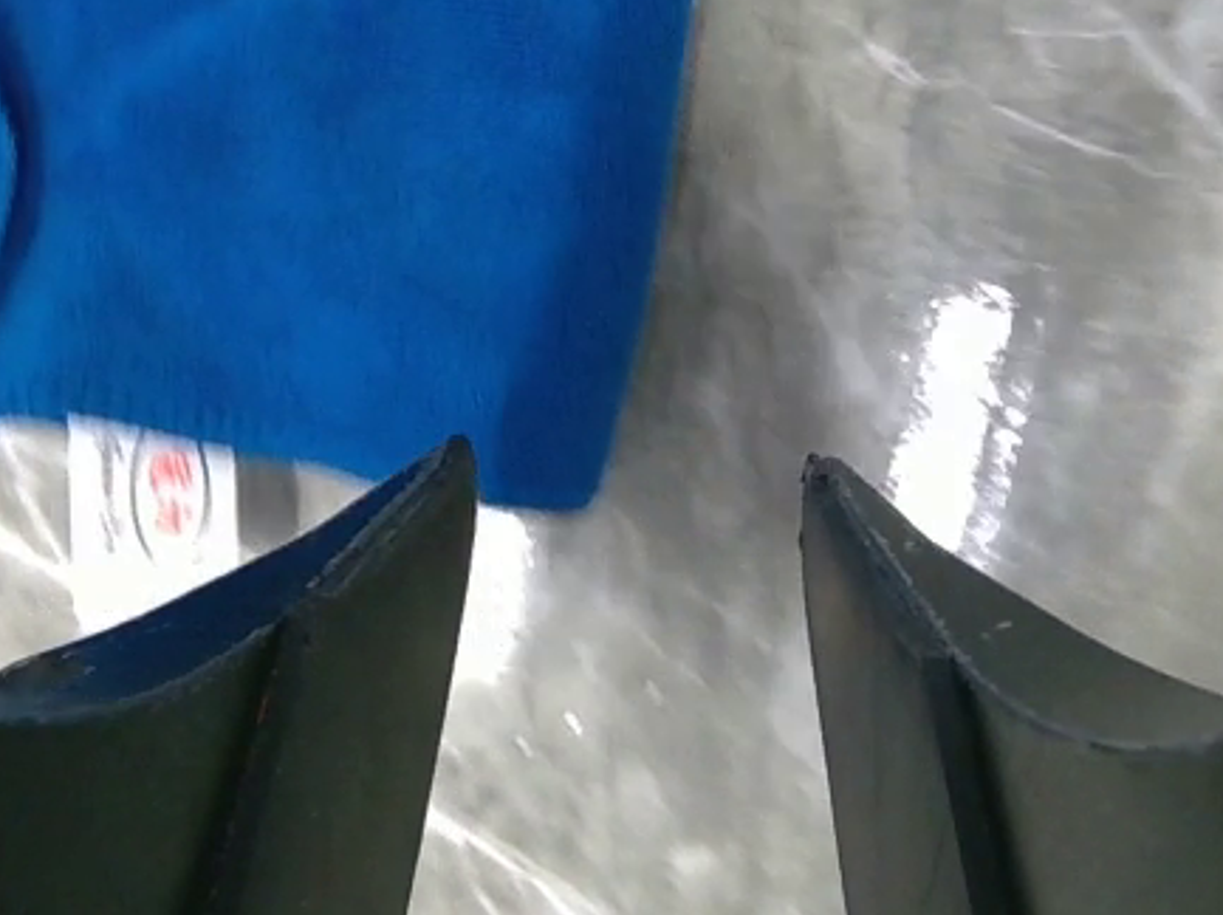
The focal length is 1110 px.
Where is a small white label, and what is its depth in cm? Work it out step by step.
Location: (153, 501)
Endpoints: (73, 526), (236, 529)
Apparent size = sqrt((236 - 73)**2 + (529 - 526)**2) = 163 px
True size ~ 2.8 cm
Depth = focal length * true size / apparent size = 1110 * 2.8 / 163 = 19.1 cm
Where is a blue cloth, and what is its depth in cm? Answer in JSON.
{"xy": [148, 162], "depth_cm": 17.8}
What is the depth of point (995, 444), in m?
0.19
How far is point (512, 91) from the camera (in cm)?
17.3
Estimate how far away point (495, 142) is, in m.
0.17
